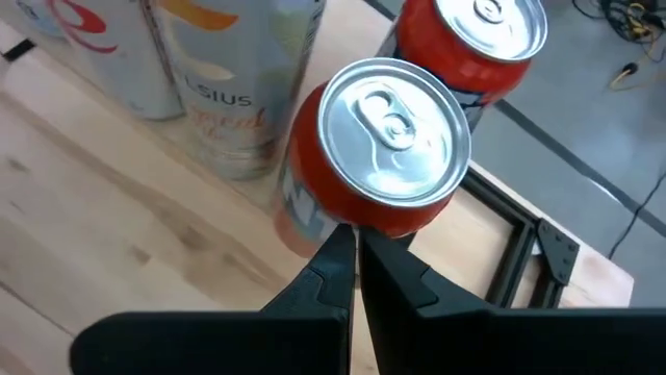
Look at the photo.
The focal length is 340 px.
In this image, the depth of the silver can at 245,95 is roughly 0.124m.
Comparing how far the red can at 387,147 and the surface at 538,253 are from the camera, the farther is the surface at 538,253.
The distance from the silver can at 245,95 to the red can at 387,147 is 0.056m.
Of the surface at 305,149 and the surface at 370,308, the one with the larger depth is the surface at 305,149.
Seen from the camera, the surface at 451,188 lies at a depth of 0.110m.
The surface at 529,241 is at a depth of 0.408m.
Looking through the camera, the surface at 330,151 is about 0.106m away.
